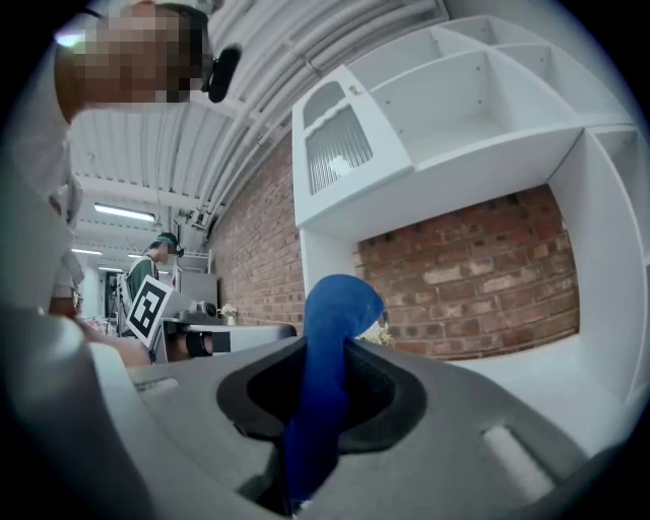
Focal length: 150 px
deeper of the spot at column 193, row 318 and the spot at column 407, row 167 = the spot at column 407, row 167
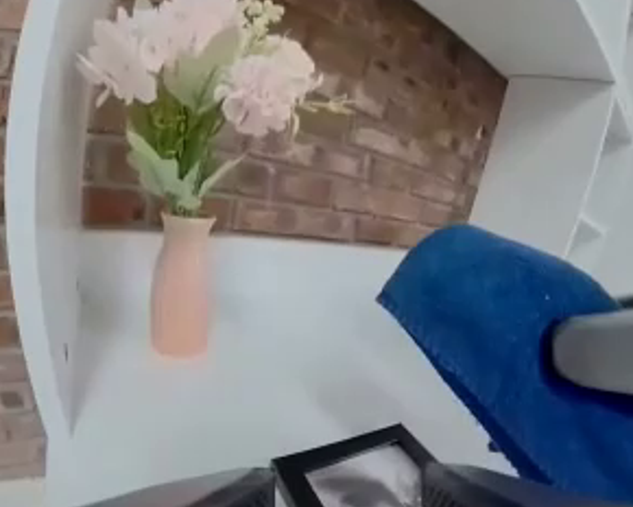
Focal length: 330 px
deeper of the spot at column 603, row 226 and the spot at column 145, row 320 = the spot at column 603, row 226
